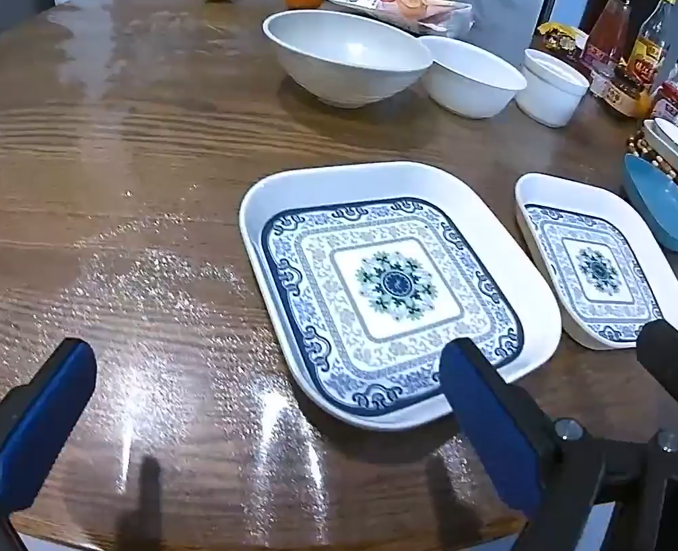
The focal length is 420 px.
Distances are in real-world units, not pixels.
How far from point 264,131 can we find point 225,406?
0.652ft

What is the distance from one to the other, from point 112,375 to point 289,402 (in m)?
0.074

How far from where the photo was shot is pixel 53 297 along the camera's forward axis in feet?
0.525

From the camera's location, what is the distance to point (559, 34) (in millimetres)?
647

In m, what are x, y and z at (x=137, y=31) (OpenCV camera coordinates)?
(-0.229, -0.284, 0.377)

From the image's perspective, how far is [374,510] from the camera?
0.455 ft

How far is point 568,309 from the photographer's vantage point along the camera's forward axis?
0.198 metres

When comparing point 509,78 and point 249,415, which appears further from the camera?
point 509,78

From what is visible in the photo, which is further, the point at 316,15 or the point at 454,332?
the point at 316,15

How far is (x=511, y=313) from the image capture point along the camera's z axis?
21.1 centimetres

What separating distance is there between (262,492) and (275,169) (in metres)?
0.188

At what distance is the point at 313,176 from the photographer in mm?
235

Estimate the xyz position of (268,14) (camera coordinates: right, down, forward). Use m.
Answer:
(-0.086, -0.355, 0.476)

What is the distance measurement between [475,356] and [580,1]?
3980 mm

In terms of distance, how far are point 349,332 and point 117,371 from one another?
0.335 feet

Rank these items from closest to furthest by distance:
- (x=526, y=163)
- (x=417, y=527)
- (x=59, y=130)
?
(x=417, y=527) < (x=59, y=130) < (x=526, y=163)

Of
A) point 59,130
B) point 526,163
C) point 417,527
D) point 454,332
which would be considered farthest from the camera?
point 526,163

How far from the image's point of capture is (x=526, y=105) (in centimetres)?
38.5

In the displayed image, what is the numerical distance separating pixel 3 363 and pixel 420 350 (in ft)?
0.618

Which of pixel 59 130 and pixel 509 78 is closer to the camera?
pixel 59 130

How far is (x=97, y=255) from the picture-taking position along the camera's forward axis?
0.181m

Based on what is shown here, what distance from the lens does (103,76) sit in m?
0.296

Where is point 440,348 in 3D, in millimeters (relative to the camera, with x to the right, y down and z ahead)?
(48, 35, 189)
